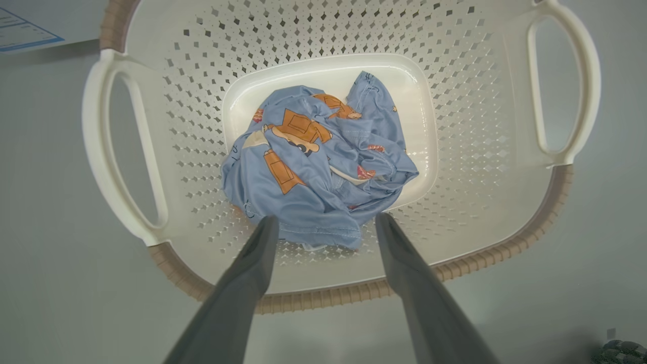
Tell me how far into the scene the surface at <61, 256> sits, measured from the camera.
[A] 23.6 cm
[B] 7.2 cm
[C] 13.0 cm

A

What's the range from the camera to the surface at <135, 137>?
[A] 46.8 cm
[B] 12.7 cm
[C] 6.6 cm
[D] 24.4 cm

D

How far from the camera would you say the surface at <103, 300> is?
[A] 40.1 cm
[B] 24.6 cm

B

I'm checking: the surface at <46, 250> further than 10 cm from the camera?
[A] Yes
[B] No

A

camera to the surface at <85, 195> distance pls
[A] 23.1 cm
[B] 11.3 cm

A

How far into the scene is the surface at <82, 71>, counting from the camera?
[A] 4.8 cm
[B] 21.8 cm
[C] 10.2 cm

B

